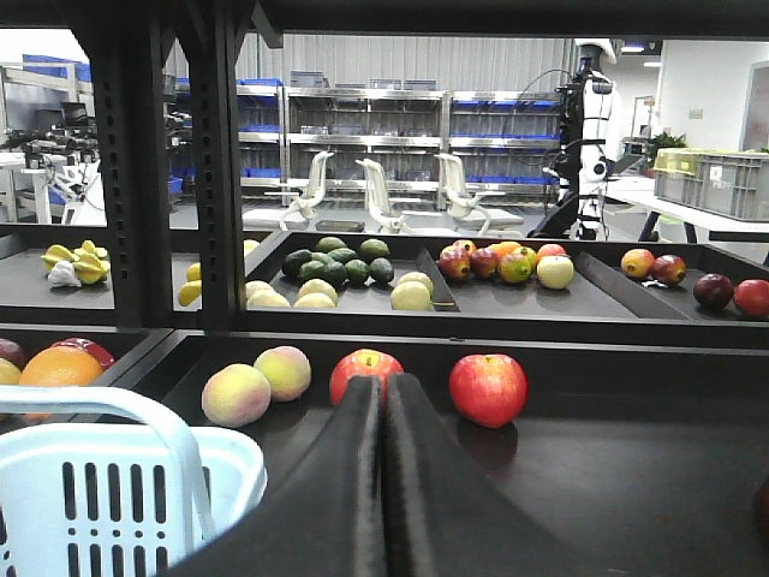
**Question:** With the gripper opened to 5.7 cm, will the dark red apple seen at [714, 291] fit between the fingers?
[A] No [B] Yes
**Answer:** [A]

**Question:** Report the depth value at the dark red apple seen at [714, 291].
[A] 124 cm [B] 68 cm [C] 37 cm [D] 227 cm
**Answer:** [A]

